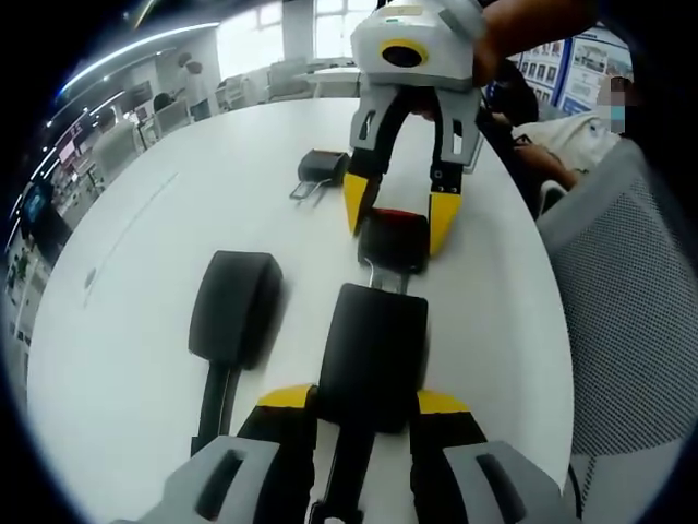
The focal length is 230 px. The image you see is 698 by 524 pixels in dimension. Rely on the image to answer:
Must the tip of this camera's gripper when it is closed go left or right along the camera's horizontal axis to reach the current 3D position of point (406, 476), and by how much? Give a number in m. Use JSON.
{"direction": "right", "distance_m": 0.023}

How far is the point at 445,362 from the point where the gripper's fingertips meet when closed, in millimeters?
54

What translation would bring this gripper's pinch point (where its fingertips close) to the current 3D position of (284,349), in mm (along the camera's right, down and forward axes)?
(-51, -16, 20)

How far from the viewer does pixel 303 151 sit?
0.290 m

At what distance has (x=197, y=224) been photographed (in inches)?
8.00

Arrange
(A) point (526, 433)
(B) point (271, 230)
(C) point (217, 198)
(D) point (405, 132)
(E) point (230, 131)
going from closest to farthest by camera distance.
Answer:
(A) point (526, 433) → (B) point (271, 230) → (C) point (217, 198) → (D) point (405, 132) → (E) point (230, 131)

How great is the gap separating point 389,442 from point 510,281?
15.7cm

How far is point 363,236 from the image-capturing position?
164 mm

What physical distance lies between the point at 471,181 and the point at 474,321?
0.199m

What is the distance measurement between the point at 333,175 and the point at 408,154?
138mm

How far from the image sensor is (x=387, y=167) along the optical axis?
0.172 m

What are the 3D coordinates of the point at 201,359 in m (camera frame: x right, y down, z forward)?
(-0.110, 0.054, 0.127)

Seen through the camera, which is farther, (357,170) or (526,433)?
(357,170)

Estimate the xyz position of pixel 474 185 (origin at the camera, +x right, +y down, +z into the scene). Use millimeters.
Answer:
(146, -123, 249)

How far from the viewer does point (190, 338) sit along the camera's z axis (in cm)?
11.2

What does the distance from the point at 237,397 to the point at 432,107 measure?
255 mm

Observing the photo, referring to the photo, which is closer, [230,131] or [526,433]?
[526,433]

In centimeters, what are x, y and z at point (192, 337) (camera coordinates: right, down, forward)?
(-10.2, 3.4, 11.2)

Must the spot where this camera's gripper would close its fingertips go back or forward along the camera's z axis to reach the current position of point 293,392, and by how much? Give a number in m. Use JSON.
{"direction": "back", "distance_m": 0.021}

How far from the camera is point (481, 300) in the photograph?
15.7 cm

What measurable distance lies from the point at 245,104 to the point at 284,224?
4.474 m

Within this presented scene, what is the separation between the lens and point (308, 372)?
0.128 metres

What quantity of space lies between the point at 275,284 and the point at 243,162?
0.826 feet

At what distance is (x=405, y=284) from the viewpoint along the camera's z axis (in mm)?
164

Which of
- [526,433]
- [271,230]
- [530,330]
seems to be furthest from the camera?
[271,230]

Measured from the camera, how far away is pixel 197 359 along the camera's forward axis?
0.127 meters
